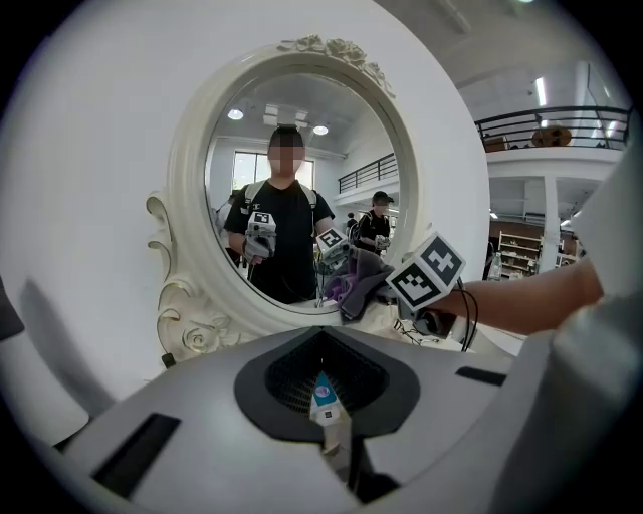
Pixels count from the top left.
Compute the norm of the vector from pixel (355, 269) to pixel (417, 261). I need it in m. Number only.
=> 0.166
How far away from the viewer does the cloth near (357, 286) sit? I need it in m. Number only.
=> 0.290
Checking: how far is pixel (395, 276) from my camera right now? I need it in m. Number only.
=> 0.193
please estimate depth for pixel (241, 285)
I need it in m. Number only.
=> 0.226
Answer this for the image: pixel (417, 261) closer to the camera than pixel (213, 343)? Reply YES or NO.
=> YES
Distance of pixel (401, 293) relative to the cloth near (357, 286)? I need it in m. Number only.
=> 0.105
